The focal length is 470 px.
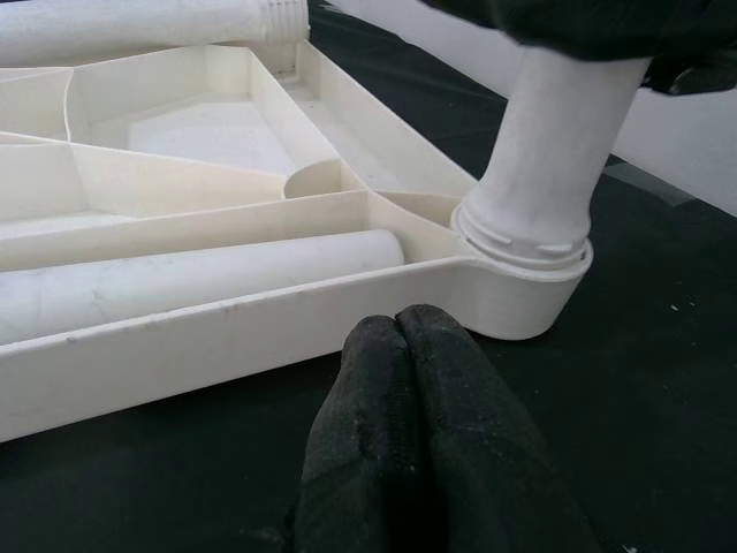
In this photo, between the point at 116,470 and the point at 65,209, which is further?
the point at 65,209

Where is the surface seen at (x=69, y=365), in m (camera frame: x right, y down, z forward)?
(-0.084, 0.023, 0.130)

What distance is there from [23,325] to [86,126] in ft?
0.602

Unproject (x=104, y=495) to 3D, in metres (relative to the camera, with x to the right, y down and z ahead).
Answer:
(-0.079, 0.063, 0.140)

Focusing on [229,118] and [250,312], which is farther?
[229,118]

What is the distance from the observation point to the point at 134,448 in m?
0.152

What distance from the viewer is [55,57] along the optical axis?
302 millimetres

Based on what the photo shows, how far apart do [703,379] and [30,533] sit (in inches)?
9.73

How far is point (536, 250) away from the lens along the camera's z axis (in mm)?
166

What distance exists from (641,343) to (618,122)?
0.371 feet

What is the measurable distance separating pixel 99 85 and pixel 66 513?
264mm

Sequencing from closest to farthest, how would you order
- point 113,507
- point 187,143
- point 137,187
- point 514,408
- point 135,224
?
point 514,408
point 113,507
point 135,224
point 137,187
point 187,143

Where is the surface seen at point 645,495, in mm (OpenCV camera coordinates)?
(92, 72, 160)

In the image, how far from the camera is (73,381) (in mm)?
135

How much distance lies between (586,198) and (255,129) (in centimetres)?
22.6

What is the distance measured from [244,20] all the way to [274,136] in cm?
9.8

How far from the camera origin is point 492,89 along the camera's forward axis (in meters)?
0.478

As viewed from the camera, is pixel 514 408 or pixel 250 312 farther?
pixel 250 312

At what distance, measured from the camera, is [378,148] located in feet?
0.964

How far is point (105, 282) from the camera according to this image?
0.156 metres

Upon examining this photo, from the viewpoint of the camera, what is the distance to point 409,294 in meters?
0.171

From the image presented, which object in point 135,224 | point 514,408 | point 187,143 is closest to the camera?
point 514,408

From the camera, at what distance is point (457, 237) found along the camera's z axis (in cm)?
18.1
